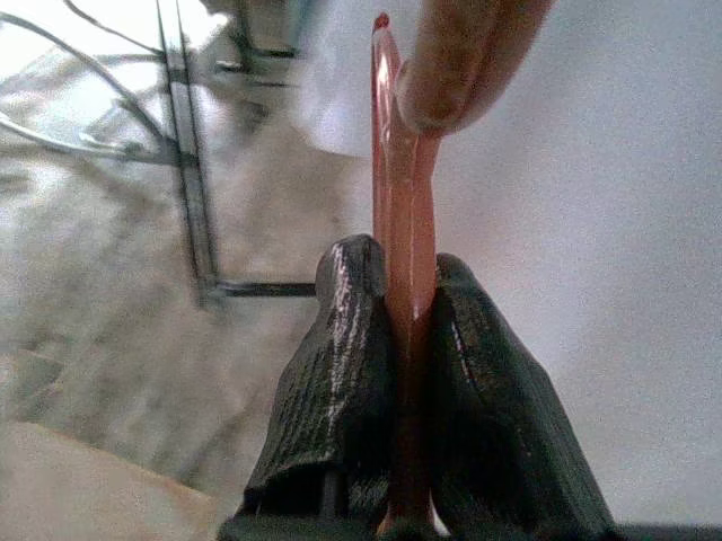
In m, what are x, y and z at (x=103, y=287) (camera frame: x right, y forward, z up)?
(-0.483, 0.853, -0.042)

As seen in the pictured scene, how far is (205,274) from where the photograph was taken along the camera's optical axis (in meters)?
0.792

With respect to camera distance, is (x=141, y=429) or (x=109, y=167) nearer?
(x=141, y=429)

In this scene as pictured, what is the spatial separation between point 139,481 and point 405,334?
758 mm

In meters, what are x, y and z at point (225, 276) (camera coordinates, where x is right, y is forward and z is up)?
(-0.265, 0.886, -0.021)

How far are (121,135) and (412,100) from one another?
3.911 ft

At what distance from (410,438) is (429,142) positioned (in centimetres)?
4.3

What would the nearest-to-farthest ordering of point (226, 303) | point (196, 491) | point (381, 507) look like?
point (381, 507) → point (196, 491) → point (226, 303)

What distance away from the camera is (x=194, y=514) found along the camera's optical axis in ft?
2.159

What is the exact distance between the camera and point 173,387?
765mm

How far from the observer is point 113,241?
90.6 centimetres

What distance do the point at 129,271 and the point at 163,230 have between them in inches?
4.21

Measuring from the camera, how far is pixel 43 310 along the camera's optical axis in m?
0.823

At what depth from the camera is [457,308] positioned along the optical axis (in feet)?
0.224

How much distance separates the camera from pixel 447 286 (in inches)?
2.85

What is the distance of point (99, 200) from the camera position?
37.73 inches

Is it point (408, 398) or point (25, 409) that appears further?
point (25, 409)

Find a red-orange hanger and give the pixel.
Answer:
[404,170]
